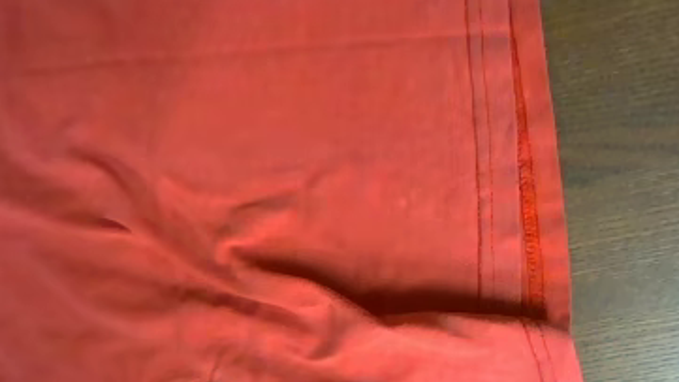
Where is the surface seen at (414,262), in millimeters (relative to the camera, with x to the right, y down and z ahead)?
(35, 33, 283)

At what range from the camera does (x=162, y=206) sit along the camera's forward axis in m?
0.306

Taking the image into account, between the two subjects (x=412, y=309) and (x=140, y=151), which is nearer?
(x=412, y=309)

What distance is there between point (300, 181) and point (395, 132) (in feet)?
0.167

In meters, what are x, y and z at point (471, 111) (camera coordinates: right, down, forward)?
(0.060, -0.036, 0.272)

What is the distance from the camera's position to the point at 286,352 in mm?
297

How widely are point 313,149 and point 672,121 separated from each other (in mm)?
161

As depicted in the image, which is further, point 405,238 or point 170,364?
point 170,364

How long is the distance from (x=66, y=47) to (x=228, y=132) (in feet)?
0.304

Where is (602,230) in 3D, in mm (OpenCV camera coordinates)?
(119, 18, 266)

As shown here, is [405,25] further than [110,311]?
No

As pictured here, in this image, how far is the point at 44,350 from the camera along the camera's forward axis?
1.077ft

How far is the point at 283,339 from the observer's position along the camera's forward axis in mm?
296

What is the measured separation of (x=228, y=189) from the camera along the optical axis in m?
0.299

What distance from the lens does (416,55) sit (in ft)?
0.902

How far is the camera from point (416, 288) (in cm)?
28.3

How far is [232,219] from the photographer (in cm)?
29.9

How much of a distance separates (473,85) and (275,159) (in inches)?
3.86

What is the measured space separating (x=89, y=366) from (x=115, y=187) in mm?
95

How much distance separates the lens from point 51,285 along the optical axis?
0.324 m

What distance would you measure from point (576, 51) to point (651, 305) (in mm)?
119
